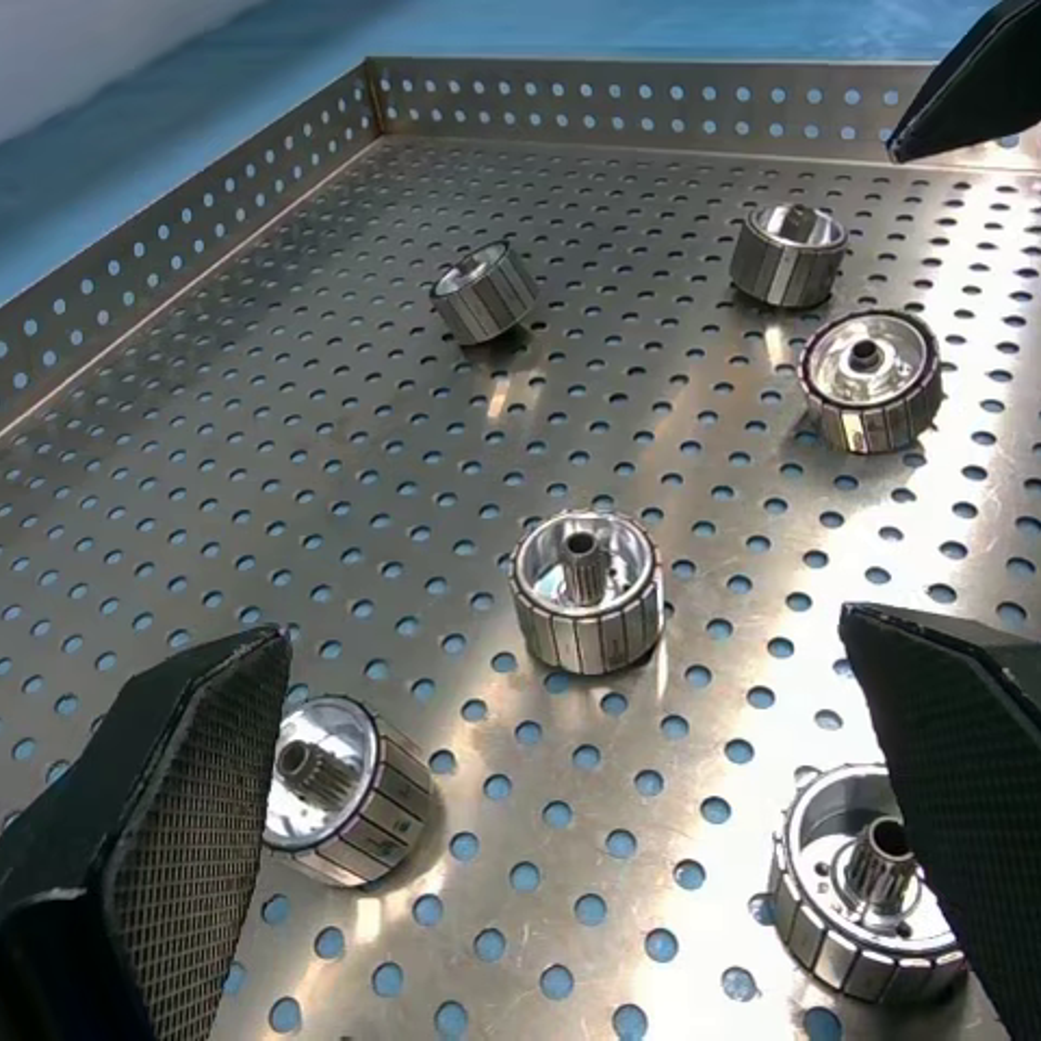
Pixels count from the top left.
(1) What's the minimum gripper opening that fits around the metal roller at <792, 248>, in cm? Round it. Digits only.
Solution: 3
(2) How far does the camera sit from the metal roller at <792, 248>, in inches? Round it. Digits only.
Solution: 11
